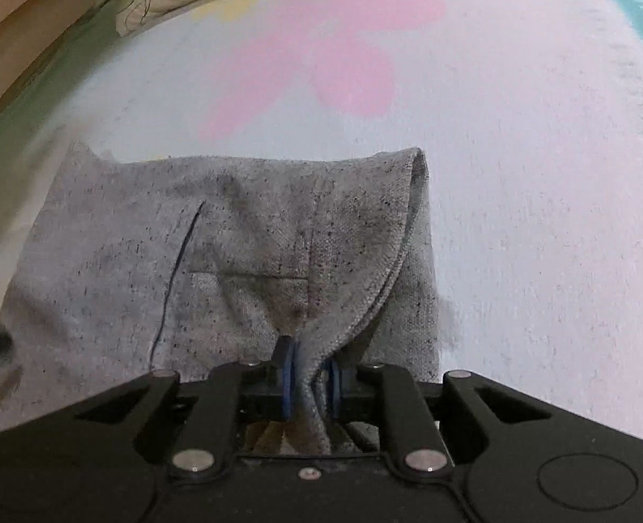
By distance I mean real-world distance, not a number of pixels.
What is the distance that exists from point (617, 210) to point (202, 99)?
0.33m

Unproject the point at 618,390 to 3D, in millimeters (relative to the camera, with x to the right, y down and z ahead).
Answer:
(116, 50, 115)

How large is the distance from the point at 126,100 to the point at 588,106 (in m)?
0.45

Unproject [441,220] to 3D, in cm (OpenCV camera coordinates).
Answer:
(5.8, -2.0, 18.3)

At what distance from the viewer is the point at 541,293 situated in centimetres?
14.9

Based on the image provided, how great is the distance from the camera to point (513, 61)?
23.8cm

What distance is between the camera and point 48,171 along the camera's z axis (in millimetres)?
358

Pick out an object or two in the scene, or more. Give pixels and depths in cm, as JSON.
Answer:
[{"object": "grey pants", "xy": [216, 264], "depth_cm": 16.5}, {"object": "pale flowered bedsheet", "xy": [540, 167], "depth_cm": 18.3}]

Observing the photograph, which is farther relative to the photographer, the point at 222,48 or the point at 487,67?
the point at 222,48

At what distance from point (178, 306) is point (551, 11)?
38.8 centimetres

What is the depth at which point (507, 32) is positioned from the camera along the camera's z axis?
26.0 cm

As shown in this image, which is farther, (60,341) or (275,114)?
(275,114)

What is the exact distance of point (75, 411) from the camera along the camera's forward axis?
6.3 cm

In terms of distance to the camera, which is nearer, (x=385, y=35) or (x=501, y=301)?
(x=501, y=301)

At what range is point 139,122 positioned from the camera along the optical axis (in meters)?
0.34

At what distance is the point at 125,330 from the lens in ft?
0.53

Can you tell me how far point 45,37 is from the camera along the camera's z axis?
0.68m
